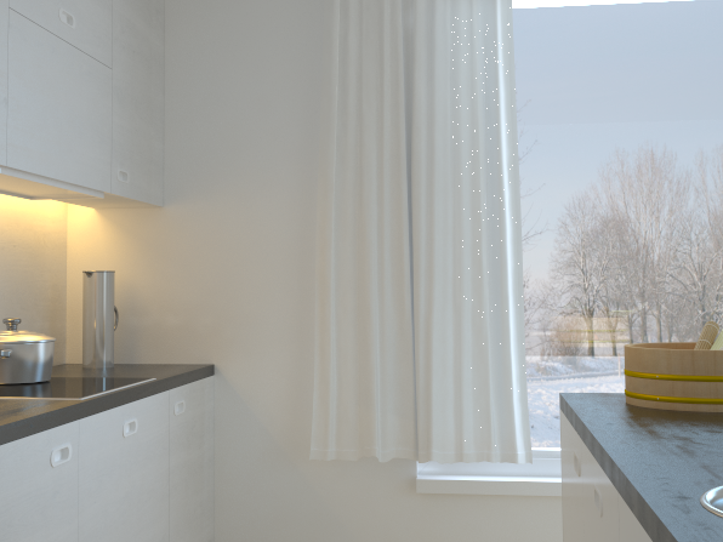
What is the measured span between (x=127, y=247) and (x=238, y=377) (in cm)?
66

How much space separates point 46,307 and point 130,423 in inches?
39.7

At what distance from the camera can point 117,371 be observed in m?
3.71

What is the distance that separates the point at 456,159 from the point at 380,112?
34 cm

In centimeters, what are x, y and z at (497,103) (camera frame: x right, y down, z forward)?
(49, -61, 389)

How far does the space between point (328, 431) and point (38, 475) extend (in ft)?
5.33

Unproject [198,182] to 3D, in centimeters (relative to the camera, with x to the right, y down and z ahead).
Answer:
(-63, -34, 408)

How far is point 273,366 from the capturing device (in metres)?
4.04

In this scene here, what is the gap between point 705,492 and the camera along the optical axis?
57.9 inches

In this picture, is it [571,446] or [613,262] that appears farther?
[613,262]

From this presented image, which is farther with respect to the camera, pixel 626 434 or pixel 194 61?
pixel 194 61

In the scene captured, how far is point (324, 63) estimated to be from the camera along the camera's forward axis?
3.97 meters

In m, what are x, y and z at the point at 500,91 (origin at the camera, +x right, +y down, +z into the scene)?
(0.50, -0.65, 3.90)

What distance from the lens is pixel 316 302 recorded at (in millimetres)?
3966

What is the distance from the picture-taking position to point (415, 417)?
3894mm

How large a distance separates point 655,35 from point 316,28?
4.15 ft

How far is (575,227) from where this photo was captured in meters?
4.02

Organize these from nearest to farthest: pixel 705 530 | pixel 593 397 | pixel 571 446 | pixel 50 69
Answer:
pixel 705 530
pixel 571 446
pixel 593 397
pixel 50 69

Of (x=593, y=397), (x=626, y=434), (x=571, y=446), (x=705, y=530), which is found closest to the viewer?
(x=705, y=530)

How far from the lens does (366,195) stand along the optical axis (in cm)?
393

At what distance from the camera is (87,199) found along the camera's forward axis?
3710 mm

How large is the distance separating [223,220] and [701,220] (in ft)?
5.80

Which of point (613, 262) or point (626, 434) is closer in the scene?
point (626, 434)
